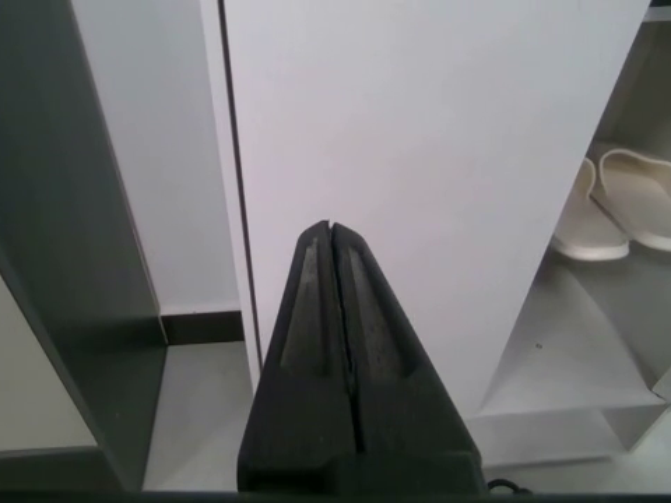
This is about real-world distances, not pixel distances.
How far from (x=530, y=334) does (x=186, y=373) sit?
1.625 ft

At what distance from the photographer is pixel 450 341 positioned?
42.7 centimetres

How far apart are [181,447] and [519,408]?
0.440 meters

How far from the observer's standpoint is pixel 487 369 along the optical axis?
46.5 cm

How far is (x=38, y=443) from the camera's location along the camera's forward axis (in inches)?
17.79

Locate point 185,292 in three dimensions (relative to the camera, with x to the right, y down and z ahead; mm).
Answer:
(-229, 62, 683)

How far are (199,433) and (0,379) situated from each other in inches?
12.39

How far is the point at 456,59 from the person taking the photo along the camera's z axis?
26.2cm

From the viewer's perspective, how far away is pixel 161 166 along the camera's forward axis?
54.6cm

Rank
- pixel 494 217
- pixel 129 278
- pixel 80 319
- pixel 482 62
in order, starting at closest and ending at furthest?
pixel 482 62 → pixel 494 217 → pixel 80 319 → pixel 129 278

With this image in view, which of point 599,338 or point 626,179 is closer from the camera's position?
point 626,179

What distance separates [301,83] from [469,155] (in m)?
0.118

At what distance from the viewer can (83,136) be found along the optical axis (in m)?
0.442

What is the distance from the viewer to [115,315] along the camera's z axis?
51.0 cm

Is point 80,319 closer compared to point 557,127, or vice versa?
point 557,127

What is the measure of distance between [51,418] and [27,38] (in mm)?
343

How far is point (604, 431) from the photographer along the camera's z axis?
2.104 feet

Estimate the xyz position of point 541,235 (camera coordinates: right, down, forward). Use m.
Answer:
(0.151, -0.012, 0.359)

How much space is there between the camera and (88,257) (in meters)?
0.445

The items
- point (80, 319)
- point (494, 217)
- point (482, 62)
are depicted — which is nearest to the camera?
point (482, 62)

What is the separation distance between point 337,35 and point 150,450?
1.965ft

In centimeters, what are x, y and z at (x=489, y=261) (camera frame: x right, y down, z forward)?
(11.6, 0.8, 36.8)

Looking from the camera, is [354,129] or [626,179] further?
[626,179]
